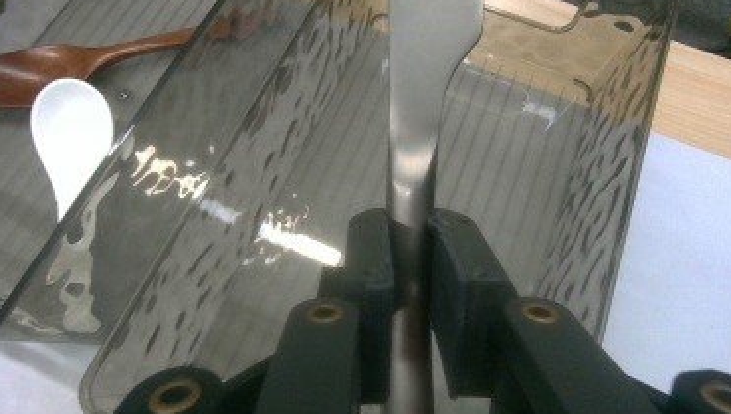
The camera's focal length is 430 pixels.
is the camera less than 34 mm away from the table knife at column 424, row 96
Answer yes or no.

no

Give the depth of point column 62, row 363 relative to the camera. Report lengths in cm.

approx. 21.4 cm

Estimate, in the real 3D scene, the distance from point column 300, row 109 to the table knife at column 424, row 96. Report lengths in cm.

approx. 15.4 cm

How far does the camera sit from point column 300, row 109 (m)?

approx. 0.225 m

